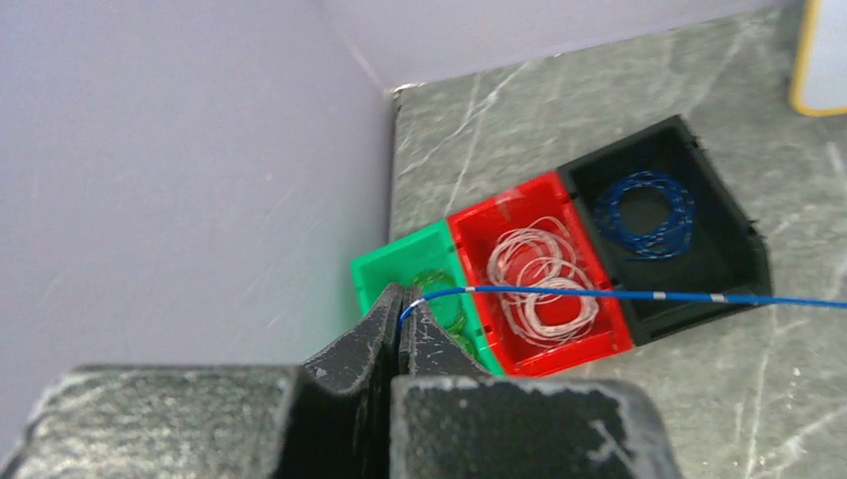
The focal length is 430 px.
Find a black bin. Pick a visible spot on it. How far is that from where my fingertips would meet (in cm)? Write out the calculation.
Where the fingertips would meet: at (404, 293), depth ≈ 14.9 cm
Black bin: at (721, 264), depth ≈ 41.4 cm
Forward = object depth − fingertip depth = 41.4 − 14.9 = 26.5 cm
Right of the fingertips ≈ 29.6 cm
Down from the fingertips ≈ 0.5 cm
Distance = √(forward² + right² + down²) = √(26.5² + 29.6² + 0.5²) = 39.7 cm
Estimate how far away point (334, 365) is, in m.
0.080
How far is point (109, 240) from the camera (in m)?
0.270
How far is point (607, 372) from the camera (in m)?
0.430
